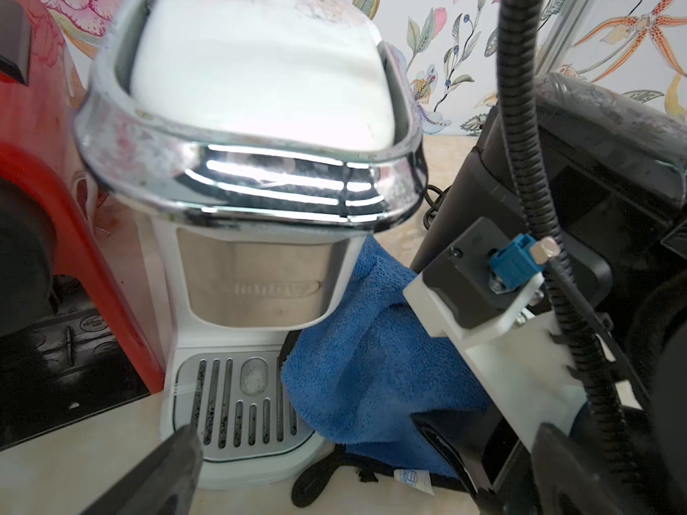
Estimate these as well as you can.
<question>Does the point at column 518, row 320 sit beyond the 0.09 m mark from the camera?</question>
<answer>Yes</answer>
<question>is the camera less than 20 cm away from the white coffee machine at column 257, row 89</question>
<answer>Yes</answer>
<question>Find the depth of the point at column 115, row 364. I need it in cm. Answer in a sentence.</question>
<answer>The range from the camera to the point at column 115, row 364 is 26 cm.</answer>
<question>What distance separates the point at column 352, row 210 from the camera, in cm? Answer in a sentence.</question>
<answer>The point at column 352, row 210 appears at a camera distance of 9 cm.</answer>
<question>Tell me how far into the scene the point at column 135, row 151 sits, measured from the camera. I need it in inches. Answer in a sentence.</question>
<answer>Along the camera's viewing axis, the point at column 135, row 151 is 3 in out.</answer>
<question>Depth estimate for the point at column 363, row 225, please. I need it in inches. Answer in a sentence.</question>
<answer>The point at column 363, row 225 appears at a camera distance of 4 in.</answer>
